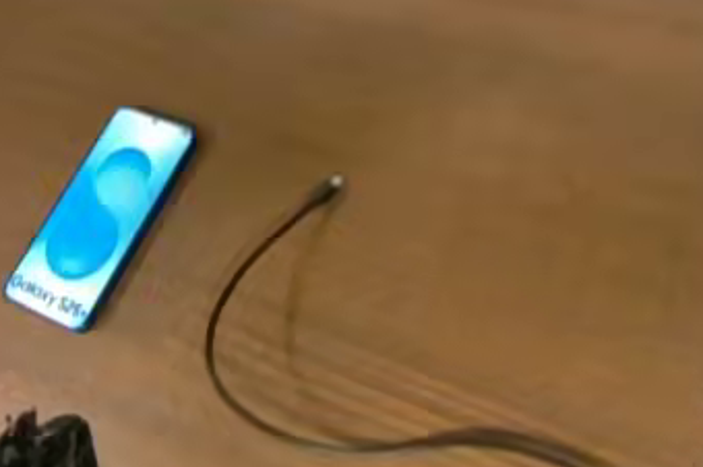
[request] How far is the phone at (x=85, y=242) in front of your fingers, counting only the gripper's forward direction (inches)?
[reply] about 13 inches
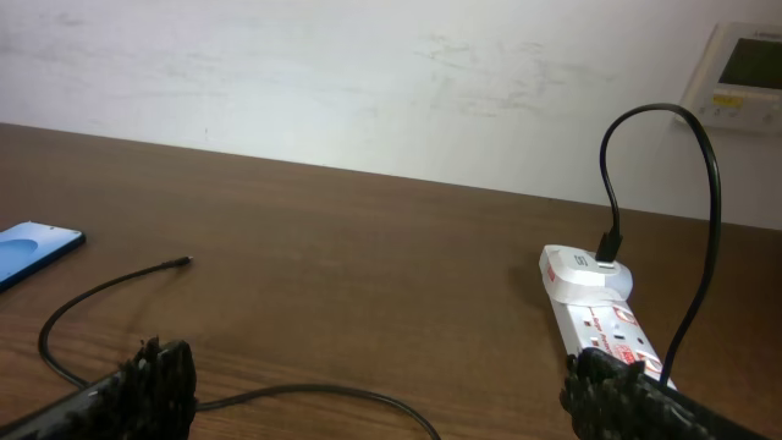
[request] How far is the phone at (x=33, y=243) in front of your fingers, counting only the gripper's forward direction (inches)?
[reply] about 10 inches
